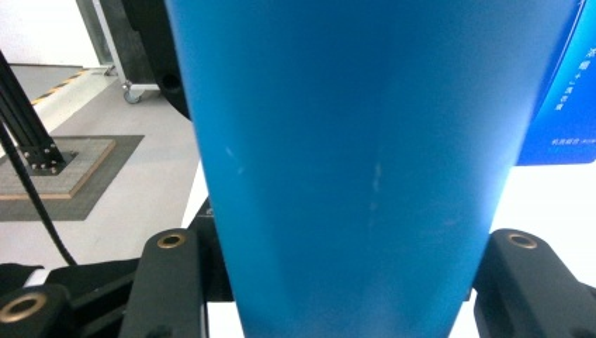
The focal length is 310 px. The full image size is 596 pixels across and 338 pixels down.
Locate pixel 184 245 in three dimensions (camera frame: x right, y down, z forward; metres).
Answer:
(-0.027, 0.019, 0.074)

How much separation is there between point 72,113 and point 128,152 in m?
0.697

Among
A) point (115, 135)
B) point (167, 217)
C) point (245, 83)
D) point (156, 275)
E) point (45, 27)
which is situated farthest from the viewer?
point (45, 27)

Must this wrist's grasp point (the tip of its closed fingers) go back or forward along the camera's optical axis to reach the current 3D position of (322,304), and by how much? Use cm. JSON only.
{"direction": "back", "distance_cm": 5.3}

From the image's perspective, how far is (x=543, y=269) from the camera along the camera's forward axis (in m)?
0.064

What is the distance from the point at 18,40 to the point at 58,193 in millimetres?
2142

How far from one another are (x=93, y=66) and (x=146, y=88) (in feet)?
3.302

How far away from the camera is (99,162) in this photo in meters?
1.433

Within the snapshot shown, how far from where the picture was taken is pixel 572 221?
9.18 inches

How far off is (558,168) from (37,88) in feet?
9.631

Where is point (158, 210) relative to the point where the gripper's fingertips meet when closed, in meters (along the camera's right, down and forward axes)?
(-0.552, 0.157, 1.076)

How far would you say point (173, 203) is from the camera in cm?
122.3

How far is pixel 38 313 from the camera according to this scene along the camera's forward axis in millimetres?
53

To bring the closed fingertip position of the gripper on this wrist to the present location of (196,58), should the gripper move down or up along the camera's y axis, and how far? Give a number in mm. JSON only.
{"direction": "up", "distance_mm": 22}

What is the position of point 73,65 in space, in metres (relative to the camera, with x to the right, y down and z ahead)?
(-1.932, -0.890, 2.618)

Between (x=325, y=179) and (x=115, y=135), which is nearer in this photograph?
(x=325, y=179)

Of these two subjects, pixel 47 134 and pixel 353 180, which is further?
pixel 47 134

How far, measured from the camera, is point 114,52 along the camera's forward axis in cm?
190.3

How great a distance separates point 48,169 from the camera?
1342mm

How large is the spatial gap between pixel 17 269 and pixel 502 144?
41.6 cm

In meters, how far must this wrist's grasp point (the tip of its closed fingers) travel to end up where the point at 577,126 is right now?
0.287

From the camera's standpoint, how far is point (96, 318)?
6.4 cm

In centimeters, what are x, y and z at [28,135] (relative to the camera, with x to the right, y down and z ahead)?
(-111.5, -13.6, 125.9)

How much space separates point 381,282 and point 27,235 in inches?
56.44

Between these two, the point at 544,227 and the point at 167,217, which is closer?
the point at 544,227

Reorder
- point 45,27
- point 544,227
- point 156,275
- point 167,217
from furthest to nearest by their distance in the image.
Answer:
point 45,27 > point 167,217 > point 544,227 > point 156,275

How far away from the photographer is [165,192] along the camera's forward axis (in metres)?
1.277
